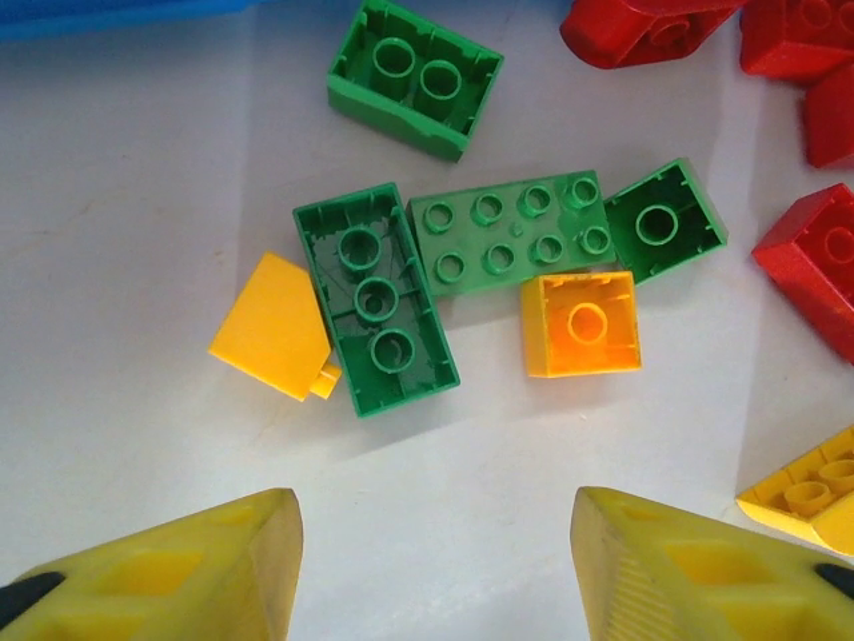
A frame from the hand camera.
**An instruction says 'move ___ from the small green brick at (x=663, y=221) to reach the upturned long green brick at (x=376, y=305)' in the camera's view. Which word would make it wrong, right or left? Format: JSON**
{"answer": "right"}

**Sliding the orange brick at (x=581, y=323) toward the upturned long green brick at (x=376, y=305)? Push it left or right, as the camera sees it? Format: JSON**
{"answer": "left"}

